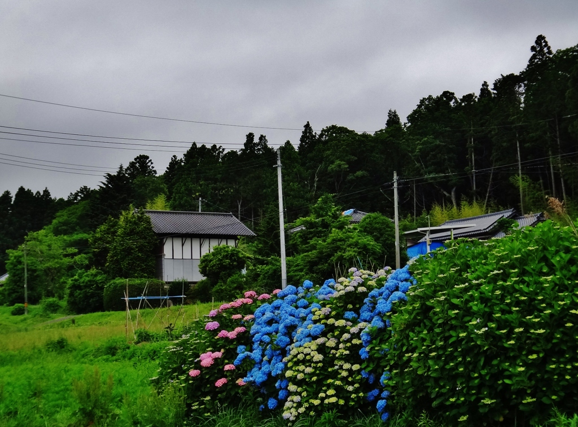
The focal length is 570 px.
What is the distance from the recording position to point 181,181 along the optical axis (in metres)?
56.1

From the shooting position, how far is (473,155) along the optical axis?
4534 cm

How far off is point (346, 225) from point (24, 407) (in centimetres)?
1980

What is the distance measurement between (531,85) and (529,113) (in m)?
1.94

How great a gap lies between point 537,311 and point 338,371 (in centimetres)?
183

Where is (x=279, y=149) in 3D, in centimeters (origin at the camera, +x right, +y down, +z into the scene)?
(-38, -250, 2200)

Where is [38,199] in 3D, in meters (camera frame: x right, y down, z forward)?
(-30.82, -1.66, 69.56)

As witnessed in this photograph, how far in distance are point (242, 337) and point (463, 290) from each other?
8.56 feet

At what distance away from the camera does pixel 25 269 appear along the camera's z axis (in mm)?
36562

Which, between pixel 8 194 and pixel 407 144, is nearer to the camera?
pixel 407 144

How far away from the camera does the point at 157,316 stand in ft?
69.4

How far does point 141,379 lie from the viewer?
8359mm

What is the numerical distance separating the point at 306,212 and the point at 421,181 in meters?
10.1

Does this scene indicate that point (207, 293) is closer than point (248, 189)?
Yes

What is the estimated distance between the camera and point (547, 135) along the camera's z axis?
123 ft

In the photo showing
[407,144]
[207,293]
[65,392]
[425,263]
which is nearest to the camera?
[425,263]

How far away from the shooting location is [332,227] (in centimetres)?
2523

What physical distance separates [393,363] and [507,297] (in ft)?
3.73

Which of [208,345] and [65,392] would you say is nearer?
[208,345]

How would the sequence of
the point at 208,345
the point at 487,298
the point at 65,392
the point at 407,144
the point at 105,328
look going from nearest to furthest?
the point at 487,298 → the point at 208,345 → the point at 65,392 → the point at 105,328 → the point at 407,144

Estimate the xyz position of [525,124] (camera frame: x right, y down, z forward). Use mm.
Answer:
(16857, -6309, 40312)

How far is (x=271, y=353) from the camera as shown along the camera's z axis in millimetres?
5266

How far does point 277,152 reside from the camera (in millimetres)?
22016
